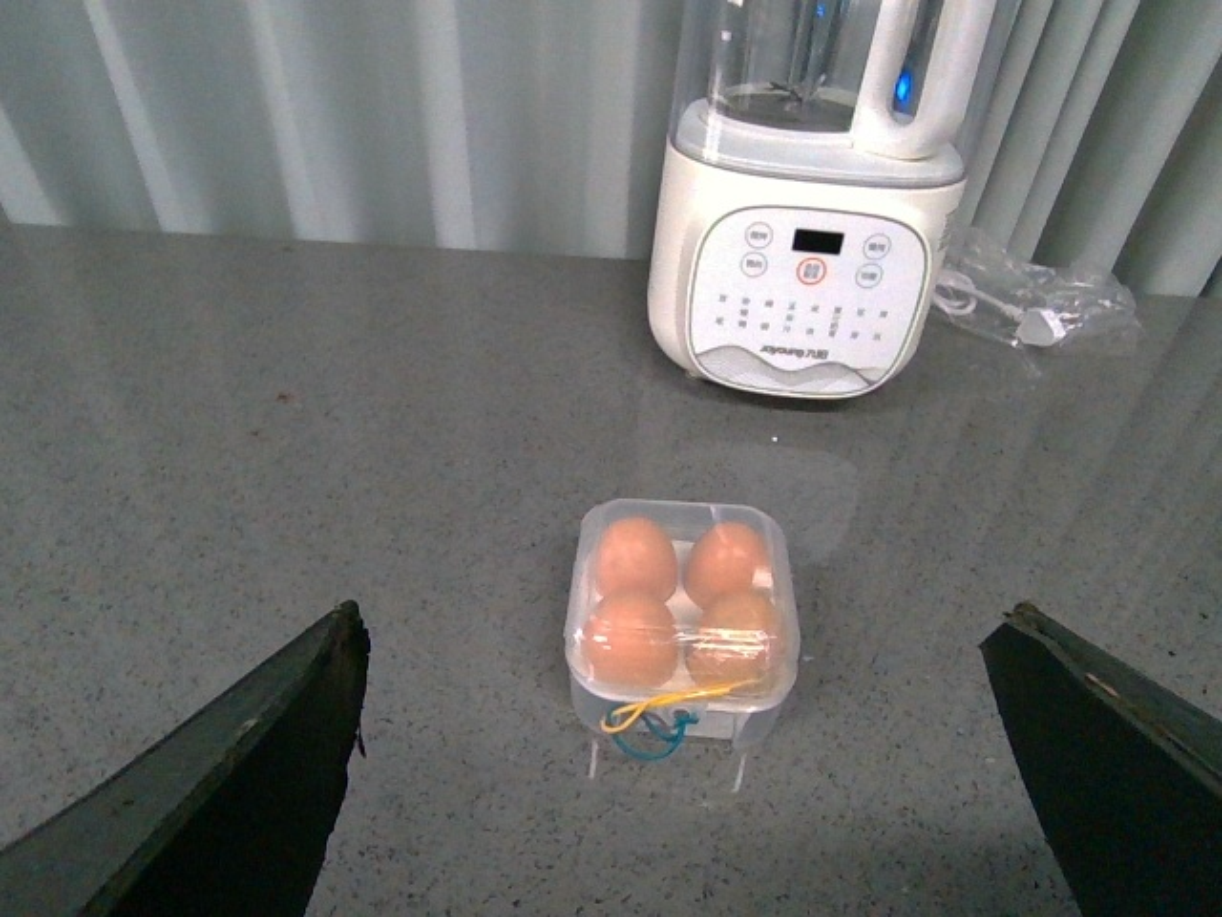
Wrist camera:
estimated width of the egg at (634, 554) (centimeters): 4
